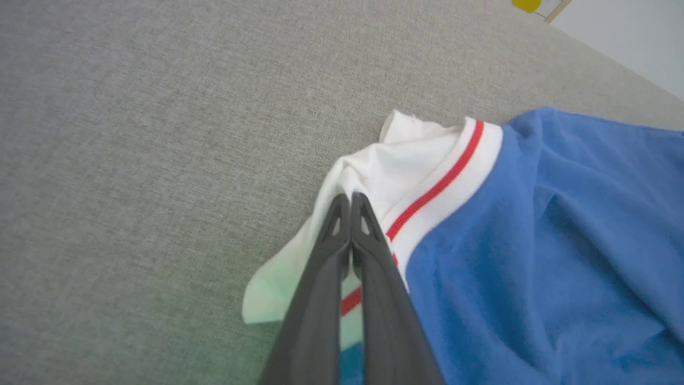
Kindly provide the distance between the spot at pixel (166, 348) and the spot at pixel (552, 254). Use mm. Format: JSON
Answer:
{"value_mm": 187}
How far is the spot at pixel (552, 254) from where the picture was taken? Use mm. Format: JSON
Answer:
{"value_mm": 137}
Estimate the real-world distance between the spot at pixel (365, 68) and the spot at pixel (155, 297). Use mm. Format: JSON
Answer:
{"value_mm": 158}
